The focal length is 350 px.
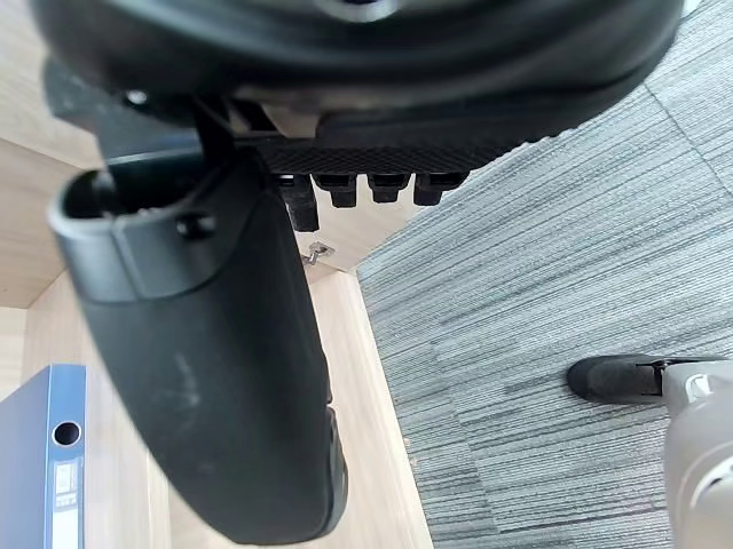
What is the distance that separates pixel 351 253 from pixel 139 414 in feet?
2.07

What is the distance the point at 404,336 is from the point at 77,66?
0.65m

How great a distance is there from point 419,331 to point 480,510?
11.86 inches

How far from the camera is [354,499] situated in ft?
1.95

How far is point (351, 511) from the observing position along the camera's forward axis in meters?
0.59

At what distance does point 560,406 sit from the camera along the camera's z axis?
0.52 meters

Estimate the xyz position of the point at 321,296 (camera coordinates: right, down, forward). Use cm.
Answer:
(-11.3, 4.3, 72.4)

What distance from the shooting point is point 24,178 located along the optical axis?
1.124 ft

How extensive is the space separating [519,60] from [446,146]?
2.2 centimetres

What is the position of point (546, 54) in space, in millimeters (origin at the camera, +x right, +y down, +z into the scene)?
(21, -27, 42)

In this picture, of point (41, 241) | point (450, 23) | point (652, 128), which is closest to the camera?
point (450, 23)

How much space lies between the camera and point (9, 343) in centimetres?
46.6

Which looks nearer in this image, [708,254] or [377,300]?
[708,254]

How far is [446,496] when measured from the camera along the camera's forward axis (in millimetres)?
573

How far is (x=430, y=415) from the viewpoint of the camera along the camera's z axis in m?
0.61

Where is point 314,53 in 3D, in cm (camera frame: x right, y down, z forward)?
(-0.7, -2.6, 4.1)

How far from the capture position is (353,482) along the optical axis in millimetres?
599

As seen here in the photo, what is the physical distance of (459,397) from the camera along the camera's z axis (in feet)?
1.94

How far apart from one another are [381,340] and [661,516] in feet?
1.56

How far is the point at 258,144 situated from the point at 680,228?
624 mm

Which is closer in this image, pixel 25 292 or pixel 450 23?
pixel 450 23

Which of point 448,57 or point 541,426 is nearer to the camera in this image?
point 448,57

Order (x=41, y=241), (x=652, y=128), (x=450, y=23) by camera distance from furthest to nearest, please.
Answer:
(x=652, y=128) > (x=41, y=241) > (x=450, y=23)
